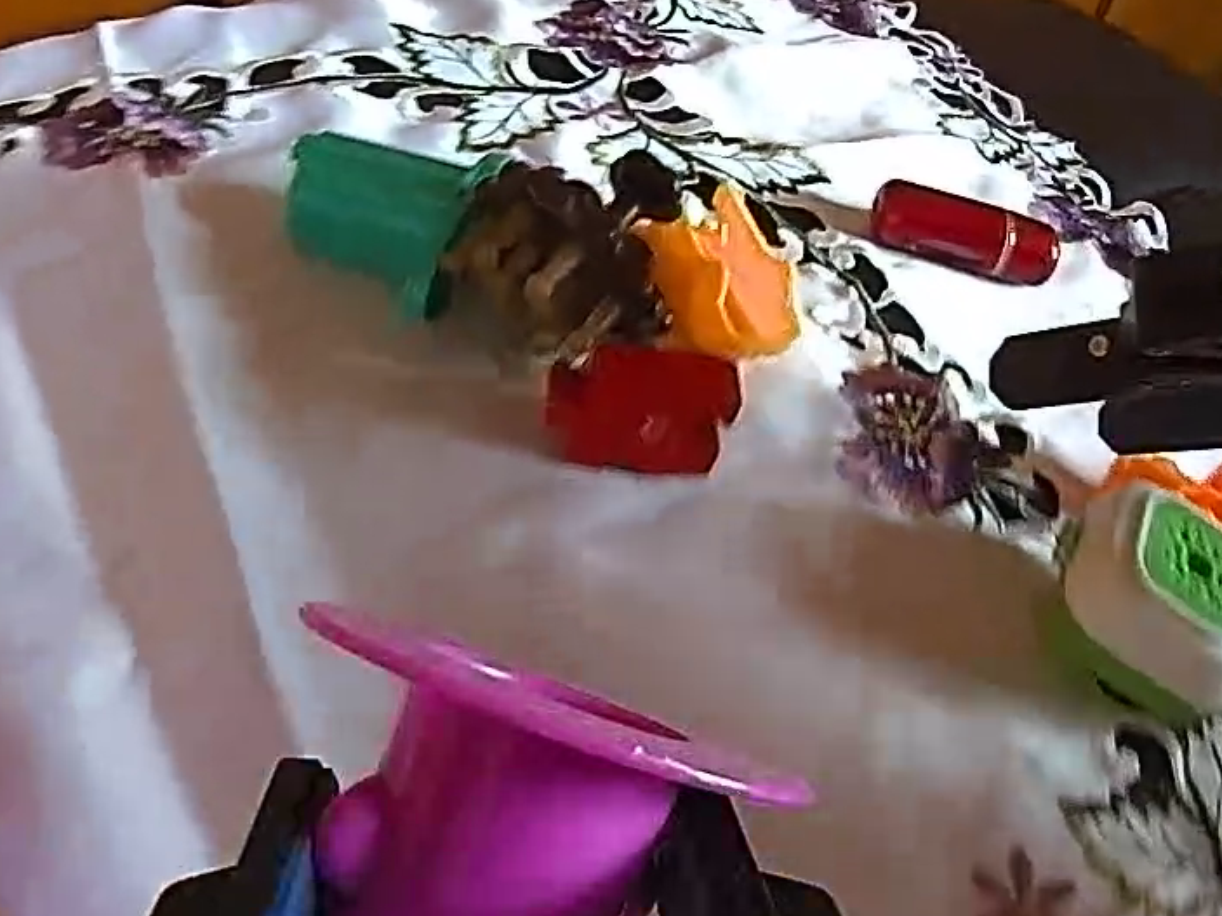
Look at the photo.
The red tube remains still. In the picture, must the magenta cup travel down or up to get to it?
up
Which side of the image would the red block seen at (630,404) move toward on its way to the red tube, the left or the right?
right
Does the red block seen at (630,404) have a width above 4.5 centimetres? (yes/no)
no
